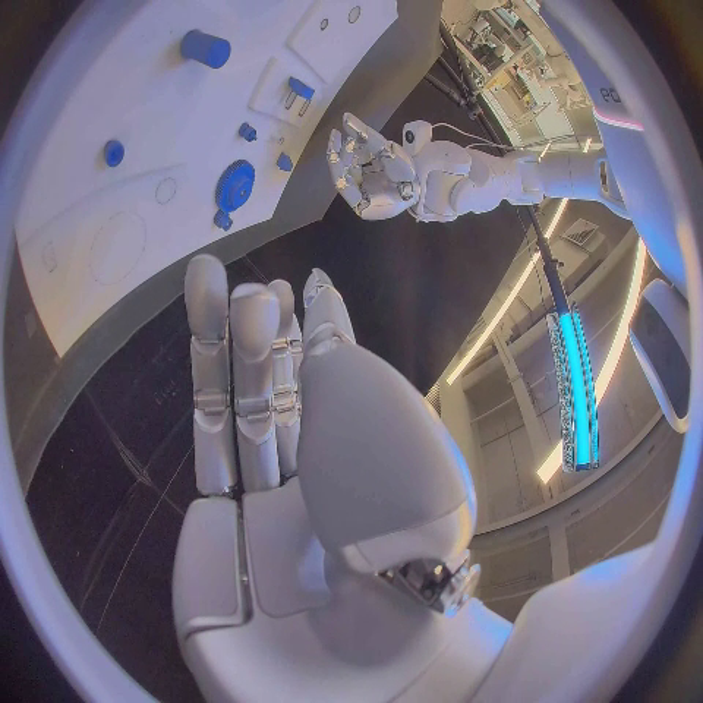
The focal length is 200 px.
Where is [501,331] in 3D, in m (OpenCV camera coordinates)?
(2.462, -0.242, 2.523)

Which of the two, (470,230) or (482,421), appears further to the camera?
(482,421)

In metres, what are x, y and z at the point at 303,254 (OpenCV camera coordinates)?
(-0.220, -0.419, 1.004)

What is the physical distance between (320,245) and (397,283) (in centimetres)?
46.1

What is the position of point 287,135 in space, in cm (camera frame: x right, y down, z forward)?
(-8.4, -25.5, 21.8)

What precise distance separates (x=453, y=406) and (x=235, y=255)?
265.3cm

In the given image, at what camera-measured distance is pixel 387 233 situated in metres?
0.980

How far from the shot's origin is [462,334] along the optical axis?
1165 mm

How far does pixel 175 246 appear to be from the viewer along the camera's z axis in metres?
0.172

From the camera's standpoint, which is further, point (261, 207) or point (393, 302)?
point (393, 302)

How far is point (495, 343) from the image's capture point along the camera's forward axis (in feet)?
7.632

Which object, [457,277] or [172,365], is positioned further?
[457,277]

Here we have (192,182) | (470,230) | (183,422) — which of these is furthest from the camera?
(470,230)

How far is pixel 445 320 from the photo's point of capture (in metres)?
1.134

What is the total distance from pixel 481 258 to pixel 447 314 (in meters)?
0.373

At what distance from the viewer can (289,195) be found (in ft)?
1.217

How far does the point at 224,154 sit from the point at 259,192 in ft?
0.403

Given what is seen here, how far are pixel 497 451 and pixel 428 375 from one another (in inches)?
78.12

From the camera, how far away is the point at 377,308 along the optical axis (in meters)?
1.112

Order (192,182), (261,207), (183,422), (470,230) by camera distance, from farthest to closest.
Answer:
(470,230) → (183,422) → (261,207) → (192,182)

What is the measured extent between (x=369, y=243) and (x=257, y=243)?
2.422ft

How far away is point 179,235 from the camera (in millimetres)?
169

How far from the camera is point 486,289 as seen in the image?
1.080m
